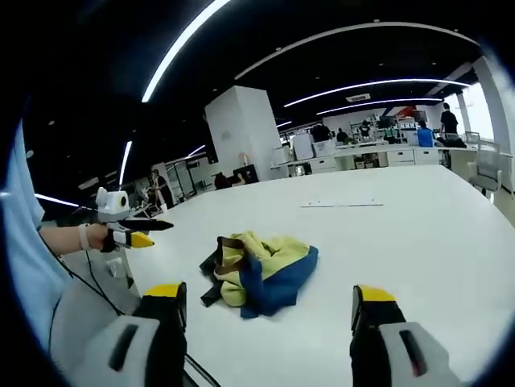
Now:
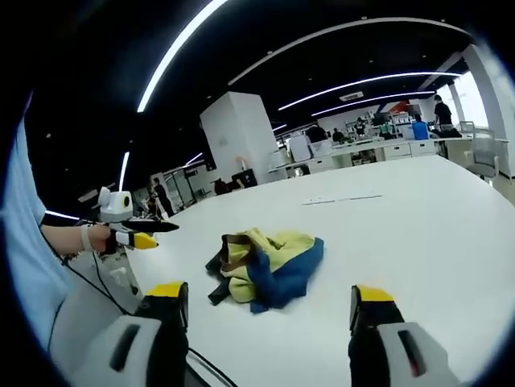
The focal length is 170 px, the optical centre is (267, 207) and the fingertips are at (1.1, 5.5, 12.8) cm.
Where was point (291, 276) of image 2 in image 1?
[282, 284]
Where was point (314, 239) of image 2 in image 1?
[308, 248]
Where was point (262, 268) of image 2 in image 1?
[254, 275]
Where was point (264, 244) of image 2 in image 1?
[258, 250]
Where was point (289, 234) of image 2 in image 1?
[284, 239]
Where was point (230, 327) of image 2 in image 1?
[221, 330]
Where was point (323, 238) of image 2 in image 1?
[318, 246]
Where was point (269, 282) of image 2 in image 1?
[260, 289]
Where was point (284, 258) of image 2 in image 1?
[277, 266]
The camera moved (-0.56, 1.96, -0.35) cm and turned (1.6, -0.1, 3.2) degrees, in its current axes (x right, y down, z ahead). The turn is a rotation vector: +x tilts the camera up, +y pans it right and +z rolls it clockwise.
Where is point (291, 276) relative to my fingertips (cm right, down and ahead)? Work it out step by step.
In image 1: (282, 284)
Lens distortion: too large to triangulate
Estimated depth ≈ 24.5 cm
Right of the camera ≈ 3.8 cm
Down from the camera ≈ 10.5 cm
From the fingertips = (right, down, depth) − fingertips = (3.8, 10.5, 24.5) − (1.1, 5.5, 12.8) = (2.7, 5.0, 11.7) cm
Would the fingertips close on that exact spot? no
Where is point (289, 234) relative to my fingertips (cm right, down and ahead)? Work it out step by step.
In image 1: (284, 239)
Lens distortion: small
With the camera's turn undone = (284, 239) rotated by (-1.6, 0.1, -3.2) degrees = (286, 243)
Disparity in y = 243 − 234 = 9 px, too small to triangulate
Estimated depth ≈ 39.0 cm
Right of the camera ≈ 5.2 cm
Down from the camera ≈ 6.2 cm
From the fingertips = (right, down, depth) − fingertips = (5.2, 6.2, 39.0) − (1.1, 5.5, 12.8) = (4.1, 0.7, 26.2) cm
Would the fingertips close on that exact spot? no
